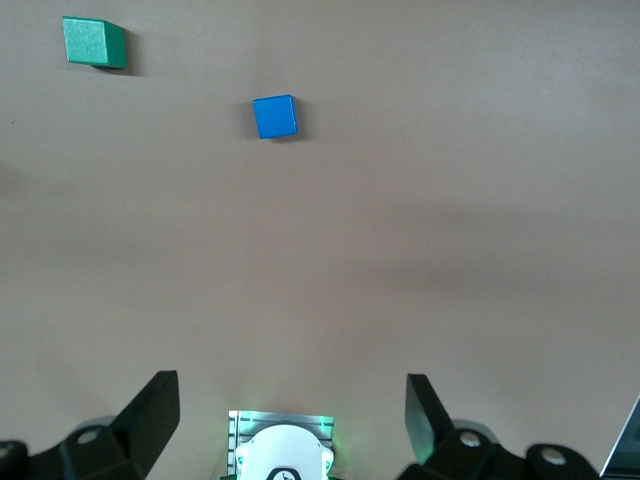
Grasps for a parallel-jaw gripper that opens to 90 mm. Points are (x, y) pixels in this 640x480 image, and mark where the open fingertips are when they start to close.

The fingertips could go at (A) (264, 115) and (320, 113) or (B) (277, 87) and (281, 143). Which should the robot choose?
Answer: B

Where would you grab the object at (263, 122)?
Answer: [[251, 120], [303, 112]]

